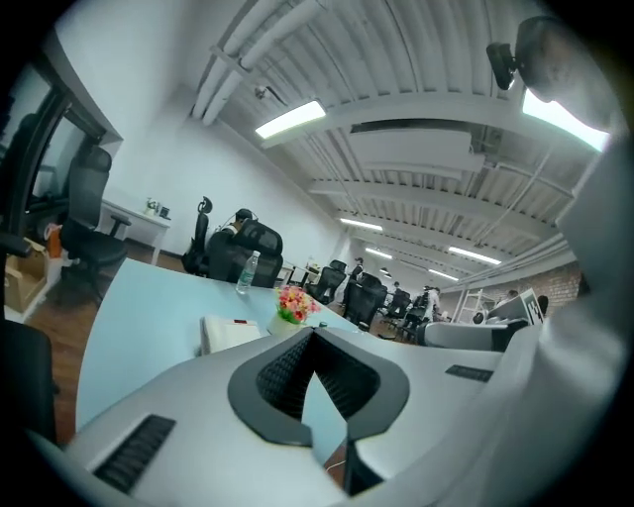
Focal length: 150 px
> If I'm looking through this camera, how far away is the spot at pixel x=321, y=215 in meters?
Approximately 5.86 meters
> Q: distance between the spot at pixel x=417, y=268 and the spot at pixel x=307, y=209 in meters?
Approximately 4.96 meters
> From the camera, how far is the spot at pixel x=343, y=234 in meters?
Approximately 6.71 meters
> For this photo, is the spot at pixel x=425, y=188 or the spot at pixel x=284, y=208 closer to the camera?
The spot at pixel x=425, y=188
> How far apart, point to point, are the spot at pixel x=425, y=188 and the spot at pixel x=343, y=234 in meters?
Approximately 4.08 meters
> How far is the spot at pixel x=359, y=172 from me, looking through this camera in meters?
Approximately 3.61 meters
